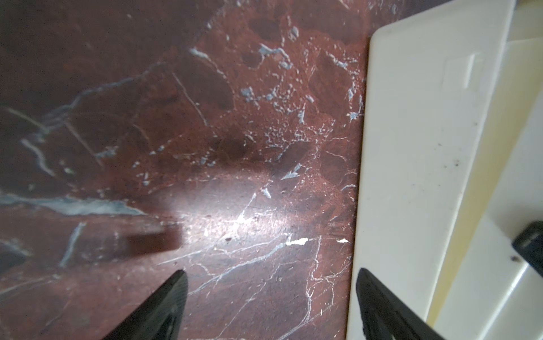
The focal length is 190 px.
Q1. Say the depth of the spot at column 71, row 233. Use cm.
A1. Estimated at 8.5cm.

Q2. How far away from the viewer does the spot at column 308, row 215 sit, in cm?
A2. 14.8cm, roughly.

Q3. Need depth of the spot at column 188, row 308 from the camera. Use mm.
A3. Roughly 123mm from the viewpoint.

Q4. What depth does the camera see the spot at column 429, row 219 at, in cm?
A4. Around 11.3cm.

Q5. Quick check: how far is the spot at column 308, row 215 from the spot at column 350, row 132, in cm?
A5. About 6.7cm, straight-line.

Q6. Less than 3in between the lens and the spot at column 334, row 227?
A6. No

